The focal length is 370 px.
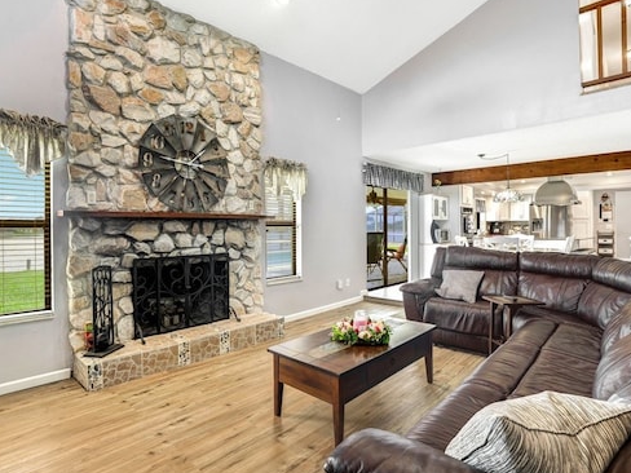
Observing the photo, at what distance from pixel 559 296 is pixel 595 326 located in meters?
0.48

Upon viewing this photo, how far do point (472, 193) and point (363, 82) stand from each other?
14.8 ft

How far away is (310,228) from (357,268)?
4.29 feet

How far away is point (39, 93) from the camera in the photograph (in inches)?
119

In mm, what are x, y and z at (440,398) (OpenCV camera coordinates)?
(927, 1205, 2804)

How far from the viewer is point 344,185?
19.3 feet

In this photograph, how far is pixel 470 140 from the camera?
5283mm

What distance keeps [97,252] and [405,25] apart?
460cm

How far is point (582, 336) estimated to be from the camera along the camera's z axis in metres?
2.84

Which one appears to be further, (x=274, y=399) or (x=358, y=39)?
(x=358, y=39)

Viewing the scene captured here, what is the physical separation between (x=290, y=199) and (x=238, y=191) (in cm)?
93

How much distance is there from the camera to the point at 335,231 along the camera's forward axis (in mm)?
5741

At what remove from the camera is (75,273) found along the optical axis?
3.17 meters

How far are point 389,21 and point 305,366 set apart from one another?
4.44 m

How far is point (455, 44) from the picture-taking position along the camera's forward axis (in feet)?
17.1

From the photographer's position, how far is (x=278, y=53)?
4.81m

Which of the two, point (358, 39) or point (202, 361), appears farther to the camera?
point (358, 39)

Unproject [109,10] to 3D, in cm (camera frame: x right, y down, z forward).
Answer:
(-192, -210, 336)

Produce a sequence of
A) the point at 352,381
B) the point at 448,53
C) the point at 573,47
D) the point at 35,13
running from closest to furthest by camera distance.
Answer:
the point at 352,381 → the point at 35,13 → the point at 573,47 → the point at 448,53

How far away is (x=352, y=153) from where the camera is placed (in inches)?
237

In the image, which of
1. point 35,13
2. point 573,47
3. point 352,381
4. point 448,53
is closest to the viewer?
point 352,381

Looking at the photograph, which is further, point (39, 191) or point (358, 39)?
point (358, 39)

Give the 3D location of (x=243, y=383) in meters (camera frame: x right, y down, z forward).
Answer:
(-0.60, 1.22, 3.11)
